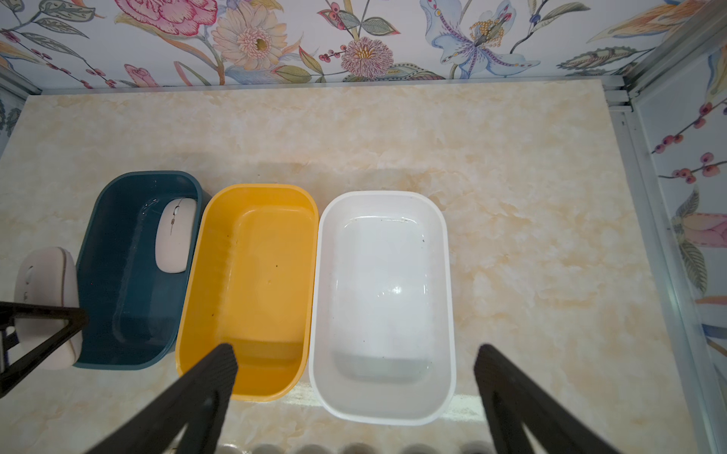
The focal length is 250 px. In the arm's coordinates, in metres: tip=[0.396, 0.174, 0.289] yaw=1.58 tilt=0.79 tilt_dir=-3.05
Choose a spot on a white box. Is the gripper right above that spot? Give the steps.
White box: pixel (445, 274)
Going straight down, the gripper lands at: (372, 325)
Gap right in the picture ~ 0.091 m
Gap up in the picture ~ 0.057 m
Picture right, in the arm's axes = (cos(yaw), sin(yaw)) = (cos(1.58), sin(1.58)) = (-0.009, 1.000)
Picture up, in the arm's axes = (-sin(yaw), cos(yaw)) = (-1.000, -0.009)
Move = gap right * picture right + gap up * picture up = 0.091 * (-0.009, 1.000) + 0.057 * (-1.000, -0.009) = (-0.058, 0.090) m
Goal = tip + move = (0.396, 0.174) + (-0.058, 0.090) = (0.338, 0.264) m
Distance to move = sqrt((-0.058)**2 + 0.090**2) = 0.107 m
Lined up (within 0.02 m)? 0.107 >= 0.02, so no
